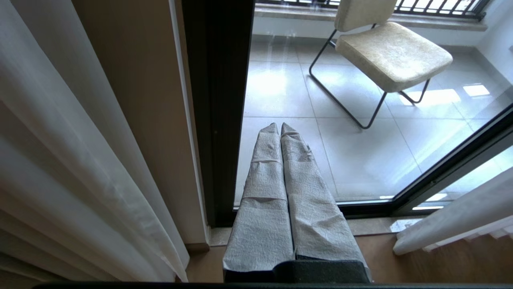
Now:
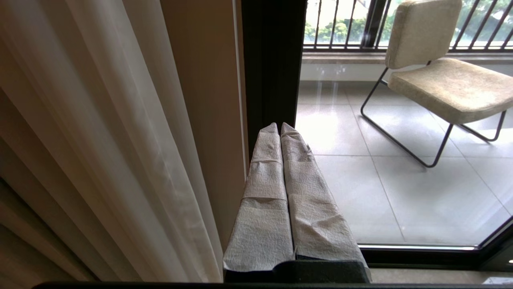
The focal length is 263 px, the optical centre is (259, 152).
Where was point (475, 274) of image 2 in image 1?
[387, 220]
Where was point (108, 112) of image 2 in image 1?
[46, 162]
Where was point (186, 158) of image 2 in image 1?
[136, 172]
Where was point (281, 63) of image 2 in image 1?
[230, 60]
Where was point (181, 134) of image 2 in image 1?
[129, 154]
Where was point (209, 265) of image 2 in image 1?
[166, 247]
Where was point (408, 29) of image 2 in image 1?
out of view
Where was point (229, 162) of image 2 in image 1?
[179, 161]
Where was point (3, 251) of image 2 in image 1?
out of view
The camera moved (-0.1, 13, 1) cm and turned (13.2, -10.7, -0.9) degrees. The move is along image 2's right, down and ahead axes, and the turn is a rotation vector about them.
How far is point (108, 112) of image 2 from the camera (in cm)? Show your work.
Match in image 1: (46, 162)
Lens distortion: small
Corrected for the turn = (46, 162) rotated by (-13.2, 10.7, 0.9) degrees = (112, 217)
Parallax in y = 217 − 112 = 105 px
Pixels from centre = 217 − 152 = 65 px
Depth = (focal length × move down − pixels from centre × move ahead) ÷ parallax = (263 × 13 − 65 × 1) ÷ 105 = (3419 − 65) ÷ 105 = 3354 ÷ 105 = 31.9 cm
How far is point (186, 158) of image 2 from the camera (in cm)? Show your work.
Match in image 1: (136, 172)
Lens distortion: small
Corrected for the turn = (136, 172) rotated by (-13.2, 10.7, 0.9) degrees = (187, 230)
Parallax in y = 230 − 158 = 72 px
Pixels from centre = 230 − 152 = 78 px
Depth = (focal length × move down − pixels from centre × move ahead) ÷ parallax = (263 × 13 − 78 × 1) ÷ 72 = (3419 − 78) ÷ 72 = 3341 ÷ 72 = 46.4 cm
